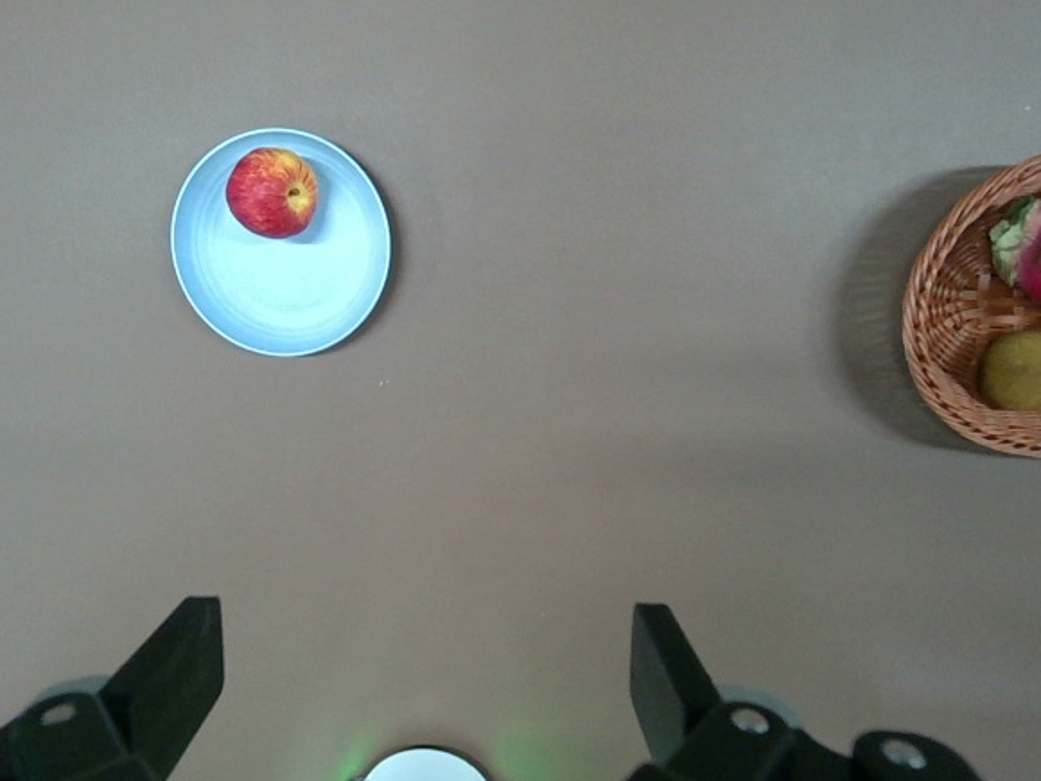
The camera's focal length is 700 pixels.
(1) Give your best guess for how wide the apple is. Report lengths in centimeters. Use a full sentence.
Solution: Measured across, the apple comes to 7.4 centimetres.
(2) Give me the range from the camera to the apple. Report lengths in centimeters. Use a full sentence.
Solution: The estimated depth of the apple from the camera is 56.7 centimetres.
